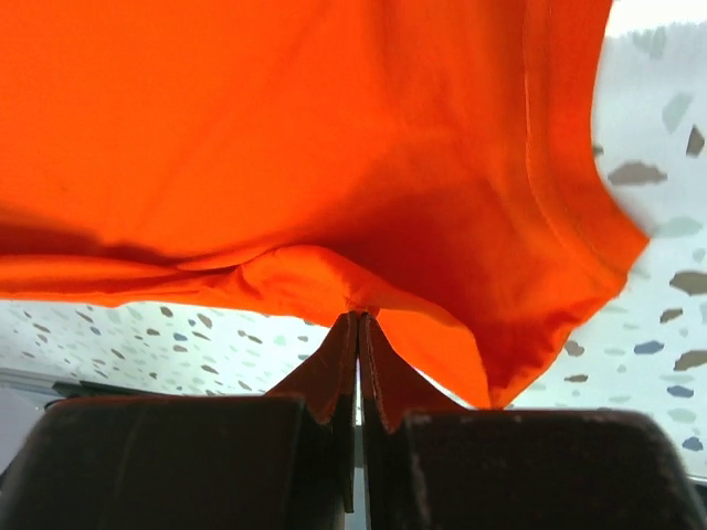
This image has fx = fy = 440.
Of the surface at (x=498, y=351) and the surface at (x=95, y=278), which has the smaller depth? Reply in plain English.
The surface at (x=498, y=351) is closest.
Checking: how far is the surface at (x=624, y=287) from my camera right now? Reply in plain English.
About 8.8 inches from the camera.
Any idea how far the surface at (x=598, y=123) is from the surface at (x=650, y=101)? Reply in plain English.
Estimated: 0.7 inches.
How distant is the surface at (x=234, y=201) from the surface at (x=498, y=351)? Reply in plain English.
Best guess: 7.2 inches.
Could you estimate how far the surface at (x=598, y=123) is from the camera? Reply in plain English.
Roughly 6.6 inches.
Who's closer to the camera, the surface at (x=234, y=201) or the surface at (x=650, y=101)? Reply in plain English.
The surface at (x=650, y=101) is nearer the lens.
